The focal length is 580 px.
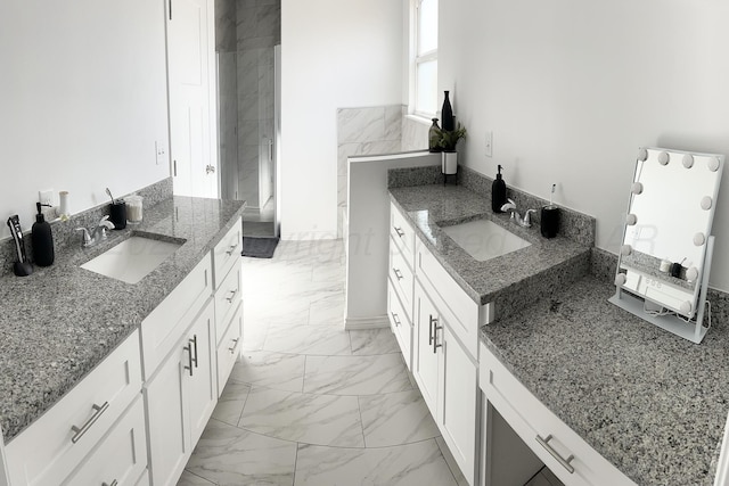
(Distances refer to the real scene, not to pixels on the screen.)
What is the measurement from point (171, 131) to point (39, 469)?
241 centimetres

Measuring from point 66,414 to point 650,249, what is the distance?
4.76 feet

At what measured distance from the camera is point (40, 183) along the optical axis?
6.24ft

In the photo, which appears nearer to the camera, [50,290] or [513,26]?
[50,290]

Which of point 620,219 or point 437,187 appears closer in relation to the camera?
point 620,219

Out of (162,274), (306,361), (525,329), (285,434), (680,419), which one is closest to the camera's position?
(680,419)

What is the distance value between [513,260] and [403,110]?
3.83 m

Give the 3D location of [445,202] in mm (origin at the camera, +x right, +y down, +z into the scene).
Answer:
(406, -205, 2879)

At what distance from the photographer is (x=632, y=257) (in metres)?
1.59

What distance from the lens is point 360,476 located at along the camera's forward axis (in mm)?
2176

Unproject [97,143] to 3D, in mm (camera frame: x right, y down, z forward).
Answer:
(-1058, -393, 2285)

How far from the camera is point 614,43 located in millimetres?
1747

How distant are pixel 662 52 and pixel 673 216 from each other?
1.48ft

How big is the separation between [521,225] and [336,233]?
3.59 meters

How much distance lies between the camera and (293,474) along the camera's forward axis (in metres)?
2.18

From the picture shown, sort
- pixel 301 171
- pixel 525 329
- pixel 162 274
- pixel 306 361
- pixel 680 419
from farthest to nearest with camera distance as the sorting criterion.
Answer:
pixel 301 171
pixel 306 361
pixel 162 274
pixel 525 329
pixel 680 419

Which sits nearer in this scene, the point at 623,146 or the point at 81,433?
the point at 81,433

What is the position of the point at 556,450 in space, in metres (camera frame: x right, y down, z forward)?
(0.41, 0.44, 1.22)

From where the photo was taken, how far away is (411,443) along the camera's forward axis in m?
2.38

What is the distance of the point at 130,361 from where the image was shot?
1.49 meters

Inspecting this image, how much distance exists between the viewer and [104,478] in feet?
4.52

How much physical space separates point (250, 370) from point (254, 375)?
0.20ft

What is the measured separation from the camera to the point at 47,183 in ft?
6.38
